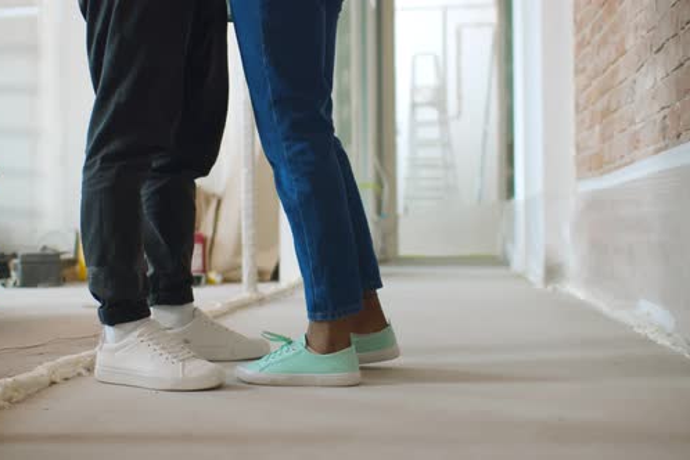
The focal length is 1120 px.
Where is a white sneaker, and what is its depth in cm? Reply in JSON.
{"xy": [154, 362], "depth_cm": 231.2}
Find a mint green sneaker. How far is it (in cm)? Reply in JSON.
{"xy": [301, 366], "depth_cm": 235.4}
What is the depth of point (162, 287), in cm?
265.4
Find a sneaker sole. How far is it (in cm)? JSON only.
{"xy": [154, 381], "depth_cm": 230.6}
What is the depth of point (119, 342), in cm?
235.5
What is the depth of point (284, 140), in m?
2.306
